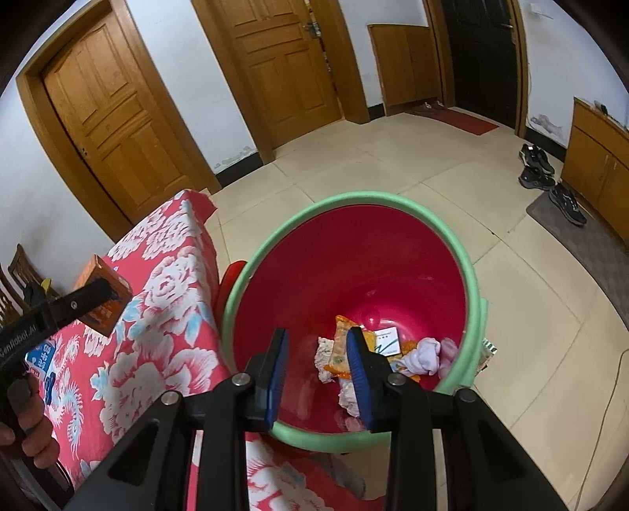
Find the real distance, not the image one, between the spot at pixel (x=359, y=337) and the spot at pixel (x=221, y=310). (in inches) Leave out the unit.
7.3

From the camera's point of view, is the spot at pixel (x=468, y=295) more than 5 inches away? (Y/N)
Y

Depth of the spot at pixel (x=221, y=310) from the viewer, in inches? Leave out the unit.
9.6

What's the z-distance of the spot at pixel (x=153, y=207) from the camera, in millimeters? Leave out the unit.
1630

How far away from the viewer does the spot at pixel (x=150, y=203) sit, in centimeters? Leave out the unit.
159.3

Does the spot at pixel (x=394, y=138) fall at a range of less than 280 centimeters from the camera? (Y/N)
Y

